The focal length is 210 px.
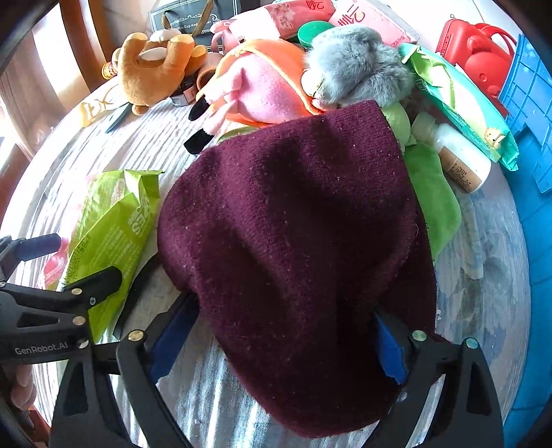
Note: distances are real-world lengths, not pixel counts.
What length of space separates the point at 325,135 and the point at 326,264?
0.227 ft

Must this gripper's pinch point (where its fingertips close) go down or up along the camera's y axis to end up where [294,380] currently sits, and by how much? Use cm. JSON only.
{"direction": "down", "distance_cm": 2.7}

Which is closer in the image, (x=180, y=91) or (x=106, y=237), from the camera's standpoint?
(x=106, y=237)

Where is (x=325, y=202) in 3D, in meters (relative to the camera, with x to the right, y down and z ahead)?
(0.025, -0.015, 0.102)

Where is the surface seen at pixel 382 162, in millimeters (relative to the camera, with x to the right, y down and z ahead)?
(56, -37, 97)

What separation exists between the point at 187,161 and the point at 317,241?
154 mm

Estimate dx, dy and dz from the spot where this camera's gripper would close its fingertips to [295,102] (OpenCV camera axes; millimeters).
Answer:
(15, -141, 17)

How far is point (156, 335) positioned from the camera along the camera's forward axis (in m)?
0.068

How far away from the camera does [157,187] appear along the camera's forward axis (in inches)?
5.76

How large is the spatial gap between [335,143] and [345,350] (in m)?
0.108

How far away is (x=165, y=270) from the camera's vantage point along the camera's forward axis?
0.126 metres

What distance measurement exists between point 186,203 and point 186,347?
92 millimetres

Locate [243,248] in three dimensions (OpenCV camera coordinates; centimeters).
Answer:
(-1.5, 0.7, 9.9)

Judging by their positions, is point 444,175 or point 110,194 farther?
point 444,175

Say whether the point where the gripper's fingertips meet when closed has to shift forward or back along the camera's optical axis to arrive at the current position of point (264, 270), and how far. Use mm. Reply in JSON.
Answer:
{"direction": "back", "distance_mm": 35}

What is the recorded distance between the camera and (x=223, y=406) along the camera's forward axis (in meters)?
0.097

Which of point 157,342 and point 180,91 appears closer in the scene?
point 157,342

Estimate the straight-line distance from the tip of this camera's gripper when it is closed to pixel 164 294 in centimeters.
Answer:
7.8

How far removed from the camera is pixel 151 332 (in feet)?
0.230

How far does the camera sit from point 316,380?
0.249 feet

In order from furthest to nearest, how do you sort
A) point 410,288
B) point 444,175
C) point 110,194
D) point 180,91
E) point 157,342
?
point 180,91, point 444,175, point 110,194, point 410,288, point 157,342

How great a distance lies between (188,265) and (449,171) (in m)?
0.256

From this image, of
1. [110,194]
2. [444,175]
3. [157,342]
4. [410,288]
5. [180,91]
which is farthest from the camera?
[180,91]

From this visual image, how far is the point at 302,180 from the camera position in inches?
4.02

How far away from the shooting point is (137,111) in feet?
0.702

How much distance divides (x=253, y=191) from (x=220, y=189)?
0.078ft

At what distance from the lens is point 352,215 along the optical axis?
10.0cm
